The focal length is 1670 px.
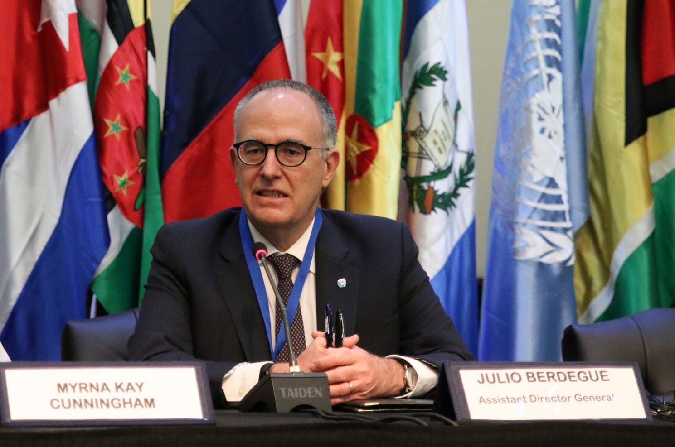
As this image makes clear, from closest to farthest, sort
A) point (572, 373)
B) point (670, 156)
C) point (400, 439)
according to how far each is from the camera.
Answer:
point (400, 439) < point (572, 373) < point (670, 156)

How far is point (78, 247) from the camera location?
674 cm

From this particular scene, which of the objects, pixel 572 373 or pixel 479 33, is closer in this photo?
pixel 572 373

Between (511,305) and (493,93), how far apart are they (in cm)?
160

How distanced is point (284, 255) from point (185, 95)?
2.23m

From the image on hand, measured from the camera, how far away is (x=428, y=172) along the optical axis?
23.7ft

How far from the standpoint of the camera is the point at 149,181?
6930 millimetres

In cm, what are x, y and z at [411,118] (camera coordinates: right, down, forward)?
(33, -46, 734)

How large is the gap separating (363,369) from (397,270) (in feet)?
3.89

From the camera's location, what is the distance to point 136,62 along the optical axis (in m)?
6.92

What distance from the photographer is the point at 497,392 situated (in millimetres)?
3020

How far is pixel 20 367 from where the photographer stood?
9.14ft

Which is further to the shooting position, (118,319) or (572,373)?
(118,319)

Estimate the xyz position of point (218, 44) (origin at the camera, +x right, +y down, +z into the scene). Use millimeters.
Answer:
(-508, -764, 7109)

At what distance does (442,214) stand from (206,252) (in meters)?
2.41

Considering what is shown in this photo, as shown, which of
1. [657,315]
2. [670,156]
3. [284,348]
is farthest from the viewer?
[670,156]

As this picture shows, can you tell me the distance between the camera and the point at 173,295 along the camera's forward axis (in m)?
4.81

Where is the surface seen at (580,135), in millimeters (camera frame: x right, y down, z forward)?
(1072, -390, 7359)

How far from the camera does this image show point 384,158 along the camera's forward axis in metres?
7.11

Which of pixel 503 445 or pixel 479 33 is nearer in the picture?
pixel 503 445

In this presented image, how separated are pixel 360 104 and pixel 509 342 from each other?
4.07 feet

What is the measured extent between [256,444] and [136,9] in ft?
15.3

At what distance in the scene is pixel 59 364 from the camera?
2.83 metres
